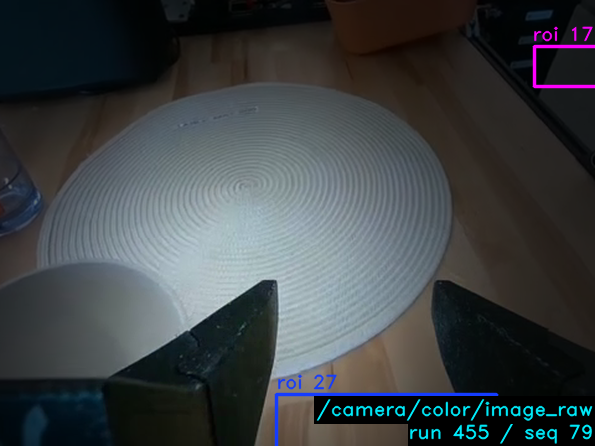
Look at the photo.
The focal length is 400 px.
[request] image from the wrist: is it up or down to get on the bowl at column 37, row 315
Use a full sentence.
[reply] To be aimed dead at the bowl at column 37, row 315, I should move in my camera view down.
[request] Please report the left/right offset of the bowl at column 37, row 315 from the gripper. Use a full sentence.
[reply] The lateral move that lines the hand up with the bowl at column 37, row 315 is 18.5 cm left.
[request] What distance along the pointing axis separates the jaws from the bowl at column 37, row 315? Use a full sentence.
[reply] Along the tool axis, the bowl at column 37, row 315 sits beyond the tool tip by 11.5 cm.
